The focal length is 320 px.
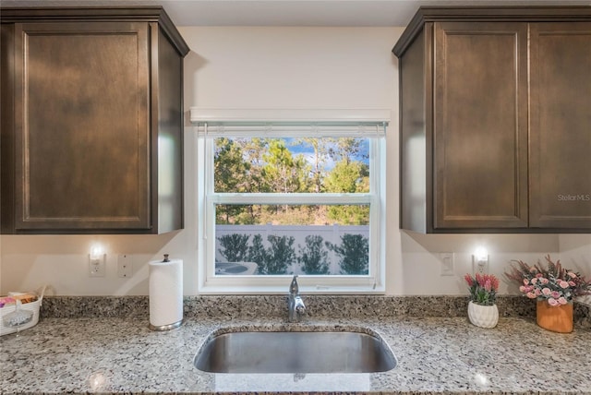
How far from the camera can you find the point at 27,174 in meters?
1.42

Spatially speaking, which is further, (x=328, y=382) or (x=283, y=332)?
(x=283, y=332)

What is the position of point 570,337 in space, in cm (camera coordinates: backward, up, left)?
(-145, -64, -125)

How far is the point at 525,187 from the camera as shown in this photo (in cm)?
142

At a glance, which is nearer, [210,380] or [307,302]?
[210,380]

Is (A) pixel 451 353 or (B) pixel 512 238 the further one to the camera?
(B) pixel 512 238

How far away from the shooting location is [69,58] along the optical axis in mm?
1427

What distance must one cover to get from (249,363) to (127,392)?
25.4 inches

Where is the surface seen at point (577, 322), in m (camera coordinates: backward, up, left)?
(-1.59, -0.63, -1.41)

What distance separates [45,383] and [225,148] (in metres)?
1.30

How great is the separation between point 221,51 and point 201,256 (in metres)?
1.15

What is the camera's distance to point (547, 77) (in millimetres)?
1433

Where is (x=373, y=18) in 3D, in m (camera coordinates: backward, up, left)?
(-1.68, 0.95, -0.41)

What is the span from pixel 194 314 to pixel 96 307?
1.71ft

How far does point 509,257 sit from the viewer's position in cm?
176

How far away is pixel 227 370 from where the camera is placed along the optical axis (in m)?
1.56

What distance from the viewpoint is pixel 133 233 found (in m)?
1.44

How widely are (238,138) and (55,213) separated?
961mm

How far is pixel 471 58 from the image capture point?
1419mm

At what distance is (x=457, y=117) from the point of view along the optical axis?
1.41 meters

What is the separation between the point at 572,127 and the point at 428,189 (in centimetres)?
70
